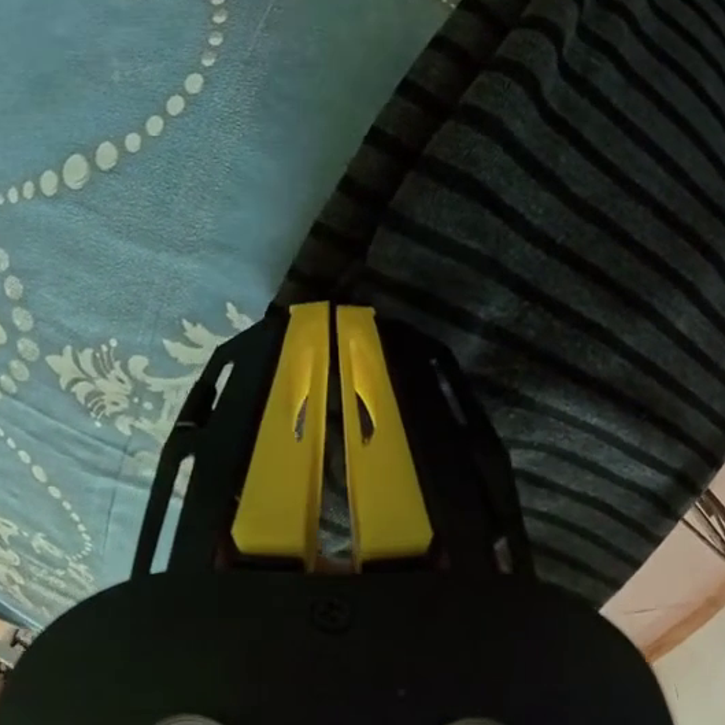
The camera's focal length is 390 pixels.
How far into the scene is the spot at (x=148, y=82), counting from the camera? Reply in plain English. The camera is separated from the spot at (x=148, y=82) by 14.9 cm.
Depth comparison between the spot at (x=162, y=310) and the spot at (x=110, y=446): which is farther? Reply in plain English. When the spot at (x=162, y=310) and the spot at (x=110, y=446) are compared by camera distance, the farther is the spot at (x=110, y=446).
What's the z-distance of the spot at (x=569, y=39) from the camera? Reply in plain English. Seen from the camera, the spot at (x=569, y=39) lies at a depth of 13.2 cm.
